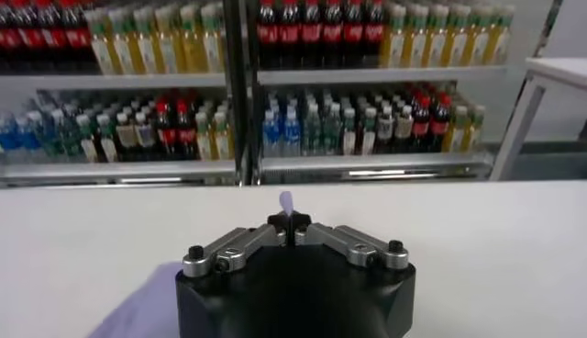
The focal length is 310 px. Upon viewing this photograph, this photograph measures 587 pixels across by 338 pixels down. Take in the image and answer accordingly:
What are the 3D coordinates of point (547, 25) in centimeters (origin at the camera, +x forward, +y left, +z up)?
(91.7, -76.0, 44.6)

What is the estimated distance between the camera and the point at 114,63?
101.0 cm

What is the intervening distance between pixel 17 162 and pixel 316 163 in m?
1.126

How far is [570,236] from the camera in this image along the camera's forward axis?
265 mm

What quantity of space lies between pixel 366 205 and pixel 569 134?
2.312 metres

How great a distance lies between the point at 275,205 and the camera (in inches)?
11.86

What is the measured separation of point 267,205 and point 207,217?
5.8cm

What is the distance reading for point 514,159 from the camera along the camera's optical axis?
1030 millimetres

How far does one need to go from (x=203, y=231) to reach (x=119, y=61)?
3.246 ft

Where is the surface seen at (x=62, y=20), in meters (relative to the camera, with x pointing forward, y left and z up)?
(0.945, 0.733, 0.475)

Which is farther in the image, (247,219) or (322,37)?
(322,37)

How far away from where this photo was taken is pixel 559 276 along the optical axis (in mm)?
229

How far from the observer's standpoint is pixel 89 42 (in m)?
0.981

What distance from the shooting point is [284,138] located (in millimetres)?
1150

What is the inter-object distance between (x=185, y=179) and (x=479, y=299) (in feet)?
3.513

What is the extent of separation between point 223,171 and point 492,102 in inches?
42.55

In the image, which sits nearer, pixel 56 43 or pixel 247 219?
pixel 247 219

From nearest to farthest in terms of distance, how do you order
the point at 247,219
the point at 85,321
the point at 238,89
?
the point at 85,321 → the point at 247,219 → the point at 238,89

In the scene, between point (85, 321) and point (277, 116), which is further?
point (277, 116)

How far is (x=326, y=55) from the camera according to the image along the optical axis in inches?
41.21

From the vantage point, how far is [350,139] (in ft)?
3.783

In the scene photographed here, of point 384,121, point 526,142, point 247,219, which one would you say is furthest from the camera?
point 526,142

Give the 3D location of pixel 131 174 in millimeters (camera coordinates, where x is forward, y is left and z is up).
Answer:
(1100, 601, -9)
